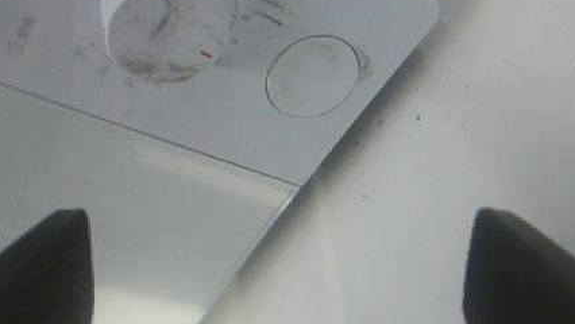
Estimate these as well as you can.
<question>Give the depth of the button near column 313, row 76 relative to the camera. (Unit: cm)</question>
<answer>It's roughly 24 cm from the lens.</answer>
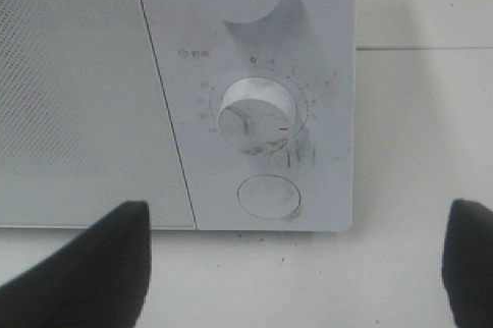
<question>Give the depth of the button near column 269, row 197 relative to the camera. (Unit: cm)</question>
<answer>It's roughly 29 cm from the lens.</answer>
